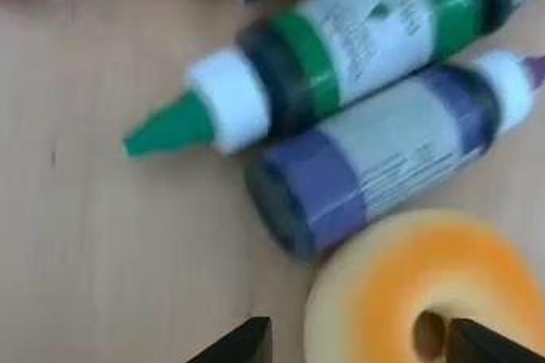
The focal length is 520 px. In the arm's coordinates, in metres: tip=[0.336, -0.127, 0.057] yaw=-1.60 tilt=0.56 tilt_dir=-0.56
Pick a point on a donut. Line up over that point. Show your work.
Donut: at (427, 271)
Going straight down, the gripper lands at: (281, 333)
Error right in the image: about 0.040 m
Error up in the image: about 0.019 m
Image right, in the arm's axes = (cos(yaw), sin(yaw)) = (cos(-1.60), sin(-1.60)) = (-0.029, -1.000)
Image up, in the arm's axes = (-sin(yaw), cos(yaw)) = (1.000, -0.029)
Move = error right * image right + error up * image up = 0.040 * (-0.029, -1.000) + 0.019 * (1.000, -0.029) = (0.018, -0.041) m
New position = tip + move = (0.336, -0.127) + (0.018, -0.041) = (0.354, -0.168) m
Distance to move = sqrt(0.018^2 + (-0.041)^2) = 0.045 m
Already lined up (within 0.02 m)? 0.045 >= 0.02, so no
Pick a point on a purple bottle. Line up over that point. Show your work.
Purple bottle: at (335, 175)
Going straight down, the gripper lands at: (281, 333)
Error right in the image: about 0.011 m
Error up in the image: about 0.047 m
Image right, in the arm's axes = (cos(yaw), sin(yaw)) = (cos(-1.60), sin(-1.60)) = (-0.029, -1.000)
Image up, in the arm's axes = (-sin(yaw), cos(yaw)) = (1.000, -0.029)
Move = error right * image right + error up * image up = 0.011 * (-0.029, -1.000) + 0.047 * (1.000, -0.029) = (0.047, -0.012) m
New position = tip + move = (0.336, -0.127) + (0.047, -0.012) = (0.383, -0.139) m
Distance to move = sqrt(0.047^2 + (-0.012)^2) = 0.049 m
Already lined up (within 0.02 m)? 0.049 >= 0.02, so no
